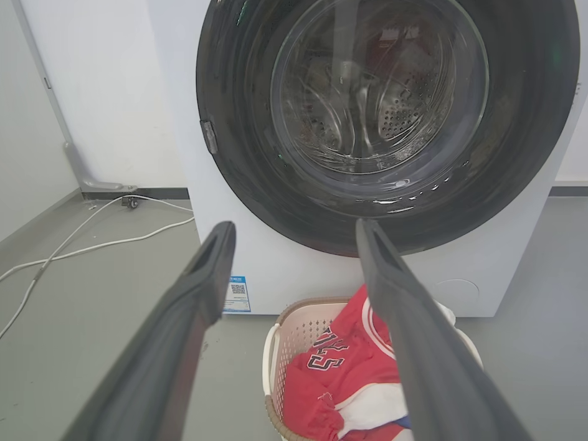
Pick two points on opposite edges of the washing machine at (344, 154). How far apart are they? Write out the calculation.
Physical span ≈ 60.0 cm
Endpoints: (182, 154), (563, 154)
Span in the image = 563 − 182 = 381 px
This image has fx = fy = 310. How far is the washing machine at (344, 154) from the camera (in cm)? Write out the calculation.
Depth = focal length × physical span ÷ span in the image = 310 × 60.0 ÷ 381 = 48.8 cm
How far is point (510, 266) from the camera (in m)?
0.581
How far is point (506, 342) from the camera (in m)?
0.638
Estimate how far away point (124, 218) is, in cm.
112.7
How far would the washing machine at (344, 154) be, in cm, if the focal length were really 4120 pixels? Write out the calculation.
Depth = focal length × physical span ÷ span in the image = 4120 × 60.0 ÷ 381 = 648.8 cm
